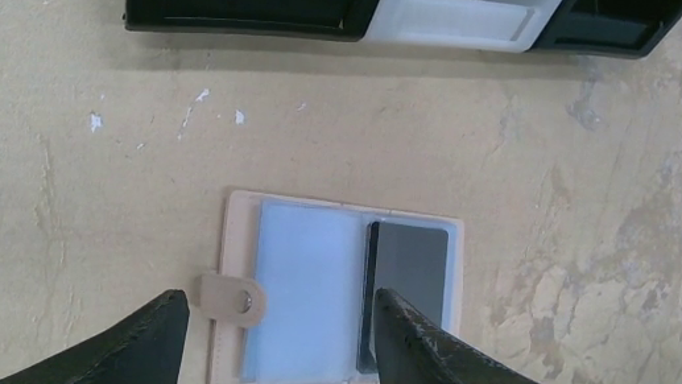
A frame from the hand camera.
<question>How far must the end effector move forward until its tips are level with the grey credit card? Roughly is fine.</question>
<answer>Approximately 0.10 m</answer>
<question>Which way is the grey credit card, left or right of the gripper jaws?</question>
<answer>Right</answer>
